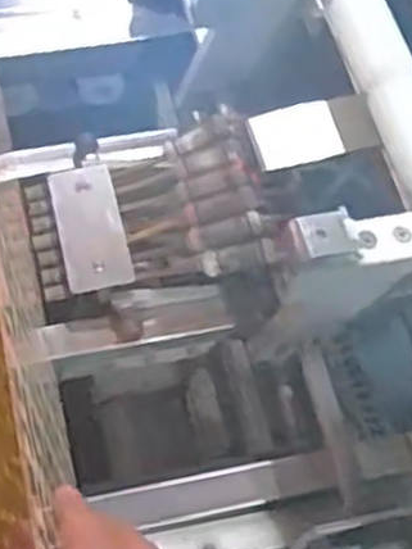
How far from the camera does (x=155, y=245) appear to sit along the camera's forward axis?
0.797m

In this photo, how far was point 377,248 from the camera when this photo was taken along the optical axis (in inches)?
24.42

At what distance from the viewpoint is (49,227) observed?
30.87 inches

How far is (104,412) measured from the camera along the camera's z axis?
901 mm

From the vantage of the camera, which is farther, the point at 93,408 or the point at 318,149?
the point at 93,408

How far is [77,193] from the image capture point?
2.604ft

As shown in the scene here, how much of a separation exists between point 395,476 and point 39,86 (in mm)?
500

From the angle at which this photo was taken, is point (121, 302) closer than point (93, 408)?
Yes

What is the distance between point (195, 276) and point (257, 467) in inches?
6.38

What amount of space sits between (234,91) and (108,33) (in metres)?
0.152

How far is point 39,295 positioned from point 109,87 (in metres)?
0.275

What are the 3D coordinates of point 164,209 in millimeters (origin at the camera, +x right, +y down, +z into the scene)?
(-36, -57, 801)

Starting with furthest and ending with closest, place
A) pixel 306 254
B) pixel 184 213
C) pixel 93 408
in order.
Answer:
pixel 93 408, pixel 184 213, pixel 306 254

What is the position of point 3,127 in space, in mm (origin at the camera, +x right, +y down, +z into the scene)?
(-217, -157, 949)

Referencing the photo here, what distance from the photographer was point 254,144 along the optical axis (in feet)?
2.393

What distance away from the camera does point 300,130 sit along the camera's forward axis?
0.732m

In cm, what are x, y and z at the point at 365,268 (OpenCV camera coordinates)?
(10.7, -0.5, 64.1)

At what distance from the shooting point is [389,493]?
757 millimetres

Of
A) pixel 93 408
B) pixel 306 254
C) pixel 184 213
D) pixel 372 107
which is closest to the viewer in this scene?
pixel 306 254

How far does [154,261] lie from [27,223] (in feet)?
0.381

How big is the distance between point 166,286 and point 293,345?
0.387ft

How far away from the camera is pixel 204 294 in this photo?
795 mm

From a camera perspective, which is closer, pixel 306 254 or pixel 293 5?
pixel 306 254
